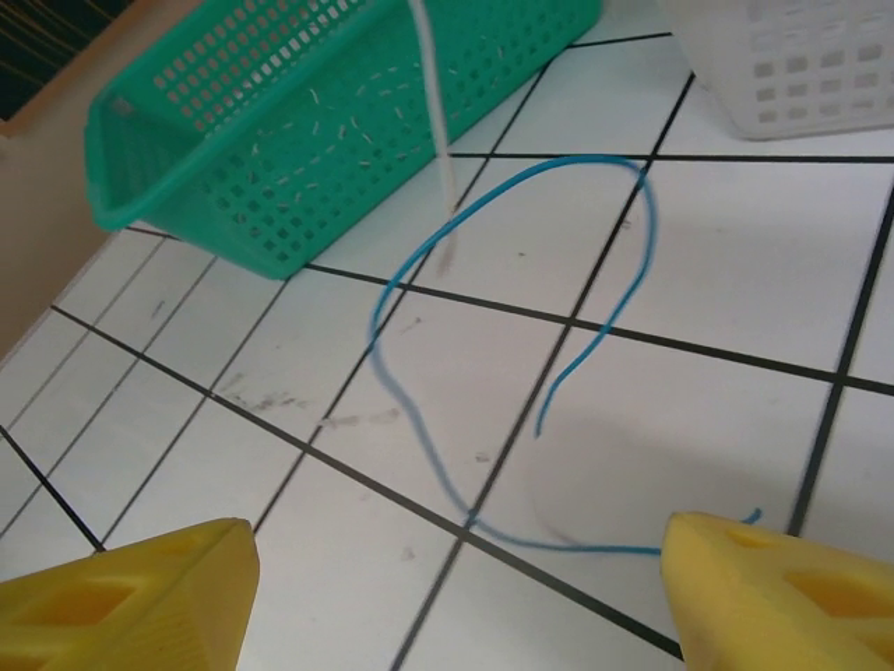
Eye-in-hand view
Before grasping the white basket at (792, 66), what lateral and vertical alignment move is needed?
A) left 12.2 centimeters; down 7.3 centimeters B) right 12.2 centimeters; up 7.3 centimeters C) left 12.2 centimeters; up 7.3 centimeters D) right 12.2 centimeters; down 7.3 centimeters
B) right 12.2 centimeters; up 7.3 centimeters
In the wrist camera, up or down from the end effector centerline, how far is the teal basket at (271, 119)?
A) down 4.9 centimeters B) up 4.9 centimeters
B) up 4.9 centimeters
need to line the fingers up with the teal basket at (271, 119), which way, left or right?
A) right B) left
B) left
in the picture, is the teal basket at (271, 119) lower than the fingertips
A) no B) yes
A) no
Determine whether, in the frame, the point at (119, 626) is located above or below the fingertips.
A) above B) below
B) below
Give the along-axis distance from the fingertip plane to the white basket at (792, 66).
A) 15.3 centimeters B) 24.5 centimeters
A) 15.3 centimeters
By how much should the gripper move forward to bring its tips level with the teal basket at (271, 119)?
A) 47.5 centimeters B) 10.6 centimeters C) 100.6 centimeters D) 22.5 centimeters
D) 22.5 centimeters
